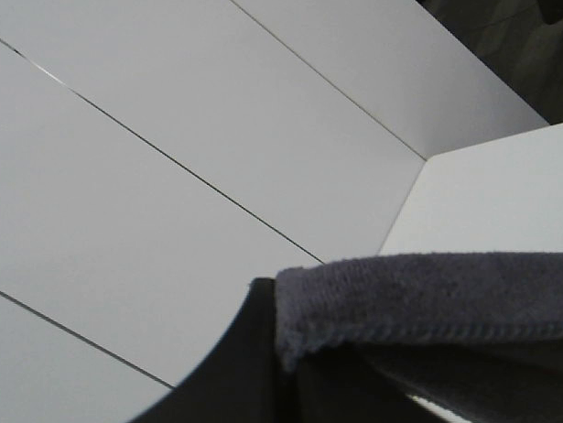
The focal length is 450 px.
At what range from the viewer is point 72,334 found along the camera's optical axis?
36.65 inches

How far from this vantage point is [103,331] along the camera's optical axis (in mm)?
955

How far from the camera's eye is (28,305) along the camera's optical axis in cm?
90.6

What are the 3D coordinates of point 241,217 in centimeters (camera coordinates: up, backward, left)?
(-1.4, -107.3, 9.6)

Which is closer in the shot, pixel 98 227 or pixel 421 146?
pixel 98 227

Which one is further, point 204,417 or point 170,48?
point 170,48

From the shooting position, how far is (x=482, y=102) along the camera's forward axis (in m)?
1.380

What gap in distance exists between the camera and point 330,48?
3.892ft

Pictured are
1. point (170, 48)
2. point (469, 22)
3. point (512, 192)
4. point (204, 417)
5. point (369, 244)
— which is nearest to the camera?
point (204, 417)

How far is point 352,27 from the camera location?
121.7cm

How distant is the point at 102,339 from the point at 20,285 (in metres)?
0.194

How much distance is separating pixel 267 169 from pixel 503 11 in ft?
9.119

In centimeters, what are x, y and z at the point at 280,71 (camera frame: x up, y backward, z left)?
(35.4, -113.3, 0.2)

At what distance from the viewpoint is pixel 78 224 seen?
95.0cm

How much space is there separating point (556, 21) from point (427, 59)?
110.1 cm

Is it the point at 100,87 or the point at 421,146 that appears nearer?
the point at 100,87

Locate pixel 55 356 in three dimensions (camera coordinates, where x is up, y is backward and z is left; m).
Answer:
(-0.289, -0.920, 0.451)

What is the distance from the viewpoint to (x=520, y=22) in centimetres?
290.0

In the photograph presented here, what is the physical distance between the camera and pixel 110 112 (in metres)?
0.980

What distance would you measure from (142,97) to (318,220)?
51.0 cm

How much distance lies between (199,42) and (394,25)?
1.873 ft

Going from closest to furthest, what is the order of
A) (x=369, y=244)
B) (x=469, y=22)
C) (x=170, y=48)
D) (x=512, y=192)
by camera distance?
(x=512, y=192) → (x=170, y=48) → (x=369, y=244) → (x=469, y=22)

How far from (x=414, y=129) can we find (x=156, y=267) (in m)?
0.784
